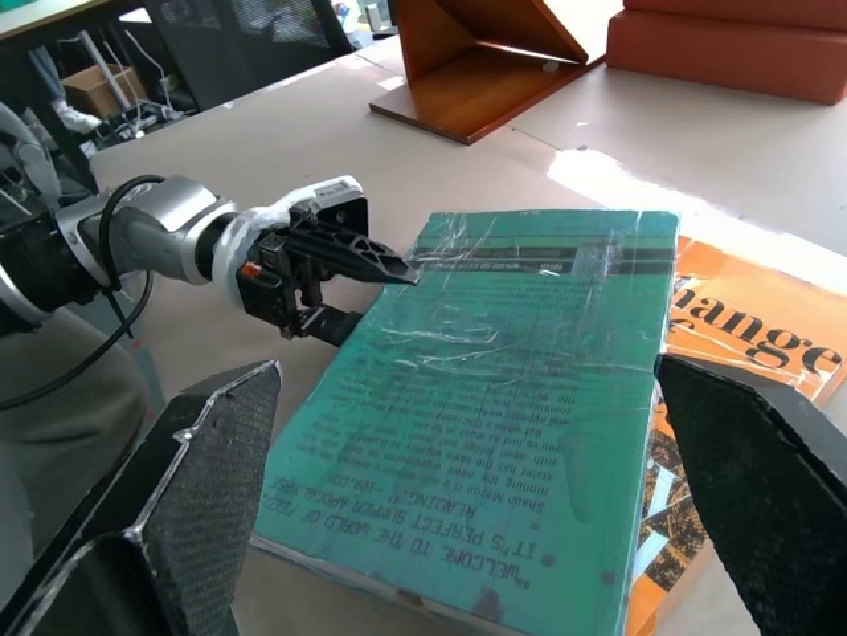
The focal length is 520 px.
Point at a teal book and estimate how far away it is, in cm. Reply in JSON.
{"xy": [454, 476], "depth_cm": 21.9}
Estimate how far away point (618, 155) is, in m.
0.44
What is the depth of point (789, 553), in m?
0.07
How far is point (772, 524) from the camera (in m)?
0.07
